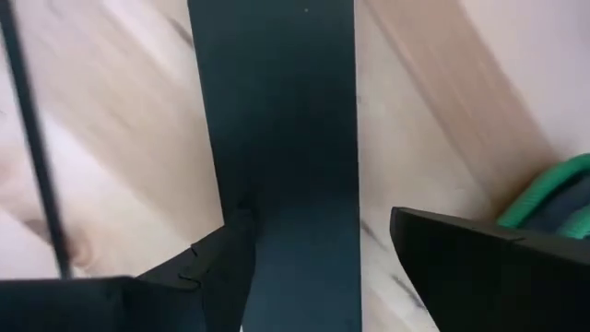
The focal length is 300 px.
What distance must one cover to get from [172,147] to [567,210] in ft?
0.453

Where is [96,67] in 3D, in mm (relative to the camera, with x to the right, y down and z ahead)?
(-66, -33, 97)

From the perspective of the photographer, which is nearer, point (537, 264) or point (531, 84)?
point (537, 264)

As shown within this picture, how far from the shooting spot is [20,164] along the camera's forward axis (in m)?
0.107

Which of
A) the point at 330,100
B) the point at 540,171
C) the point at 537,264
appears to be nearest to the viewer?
the point at 537,264

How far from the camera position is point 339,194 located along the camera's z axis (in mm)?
102

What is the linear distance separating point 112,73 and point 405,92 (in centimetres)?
10.1

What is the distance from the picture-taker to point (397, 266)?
0.410 feet

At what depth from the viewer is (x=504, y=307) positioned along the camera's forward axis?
0.063 meters

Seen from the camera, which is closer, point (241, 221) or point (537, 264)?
point (537, 264)

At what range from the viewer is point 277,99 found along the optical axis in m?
0.095

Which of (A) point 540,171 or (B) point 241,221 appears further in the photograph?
(A) point 540,171

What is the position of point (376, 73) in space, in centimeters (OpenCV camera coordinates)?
(2.8, -3.4, 10.6)

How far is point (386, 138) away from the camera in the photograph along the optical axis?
0.112 meters

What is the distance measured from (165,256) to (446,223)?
0.336ft

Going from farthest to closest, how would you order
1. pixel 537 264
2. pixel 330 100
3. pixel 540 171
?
pixel 540 171, pixel 330 100, pixel 537 264

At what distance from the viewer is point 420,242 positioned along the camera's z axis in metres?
0.089

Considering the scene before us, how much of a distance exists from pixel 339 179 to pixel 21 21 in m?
0.113

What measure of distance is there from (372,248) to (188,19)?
0.107 meters

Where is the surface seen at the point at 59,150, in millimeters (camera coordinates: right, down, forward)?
(-85, -6, 105)

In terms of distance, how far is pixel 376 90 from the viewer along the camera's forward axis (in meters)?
0.107

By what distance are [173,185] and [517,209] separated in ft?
0.416

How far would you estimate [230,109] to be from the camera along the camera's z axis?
0.321 ft
